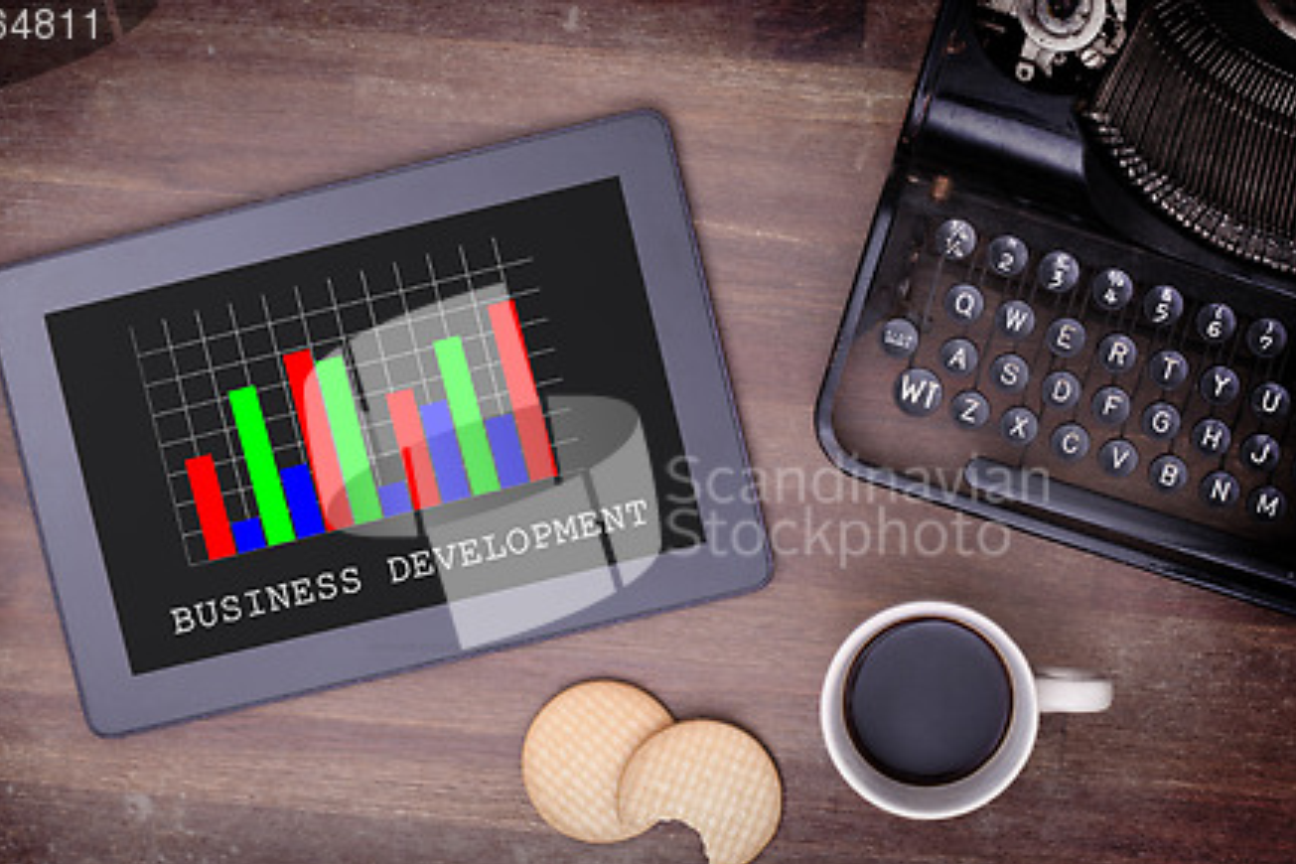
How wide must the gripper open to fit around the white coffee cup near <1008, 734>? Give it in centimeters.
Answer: 7 centimeters
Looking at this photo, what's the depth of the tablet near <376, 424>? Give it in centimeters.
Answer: 60 centimeters
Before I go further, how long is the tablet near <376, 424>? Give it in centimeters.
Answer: 26 centimeters
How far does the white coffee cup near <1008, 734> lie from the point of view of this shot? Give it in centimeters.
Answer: 56 centimeters
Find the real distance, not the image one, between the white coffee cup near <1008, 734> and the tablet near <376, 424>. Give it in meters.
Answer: 0.25 meters
